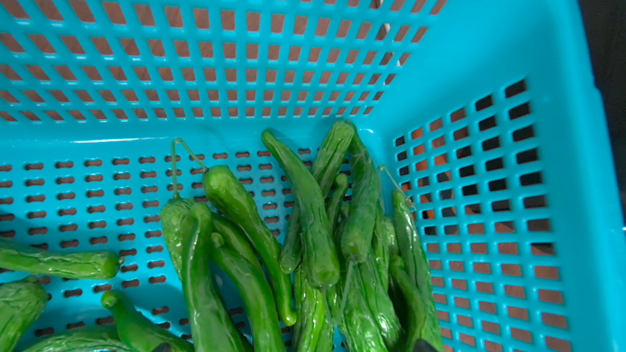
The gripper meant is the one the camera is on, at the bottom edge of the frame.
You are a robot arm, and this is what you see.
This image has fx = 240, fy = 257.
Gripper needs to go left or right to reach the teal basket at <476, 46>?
right
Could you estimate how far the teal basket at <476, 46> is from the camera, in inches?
4.8 inches
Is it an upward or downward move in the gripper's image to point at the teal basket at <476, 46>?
up
